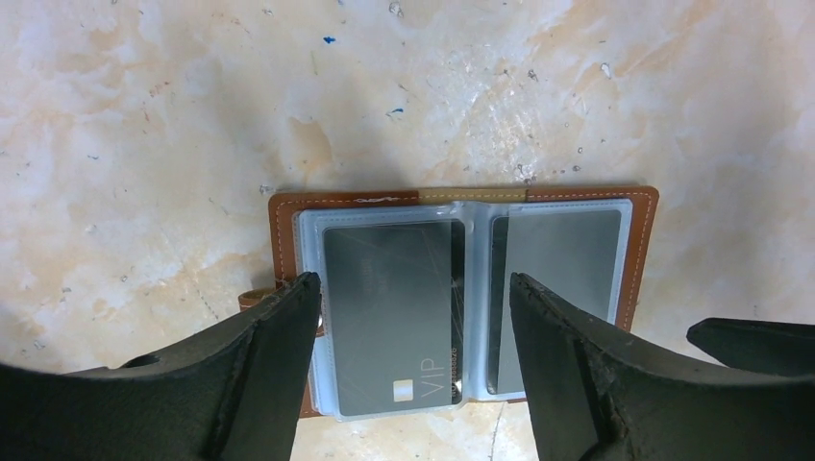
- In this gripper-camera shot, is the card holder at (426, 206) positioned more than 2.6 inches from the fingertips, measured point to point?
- no
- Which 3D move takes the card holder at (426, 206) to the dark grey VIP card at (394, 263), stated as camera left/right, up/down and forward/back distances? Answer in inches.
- left: 0.5 inches; down: 0.9 inches; back: 0.0 inches
